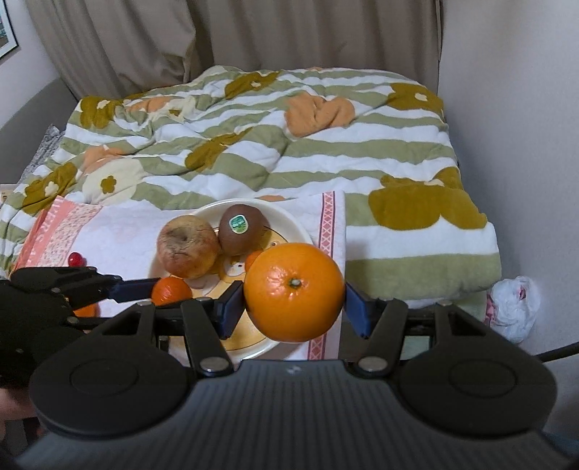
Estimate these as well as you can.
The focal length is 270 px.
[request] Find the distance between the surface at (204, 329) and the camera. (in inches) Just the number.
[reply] 2.9
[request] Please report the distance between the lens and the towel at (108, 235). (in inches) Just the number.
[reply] 14.9
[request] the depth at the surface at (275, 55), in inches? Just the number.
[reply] 45.6
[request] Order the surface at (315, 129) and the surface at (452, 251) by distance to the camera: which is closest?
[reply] surface at (452, 251)
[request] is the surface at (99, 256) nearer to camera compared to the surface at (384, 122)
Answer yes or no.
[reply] yes
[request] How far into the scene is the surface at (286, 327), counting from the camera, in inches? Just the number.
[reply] 4.7
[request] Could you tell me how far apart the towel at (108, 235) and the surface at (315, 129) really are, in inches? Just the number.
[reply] 24.2
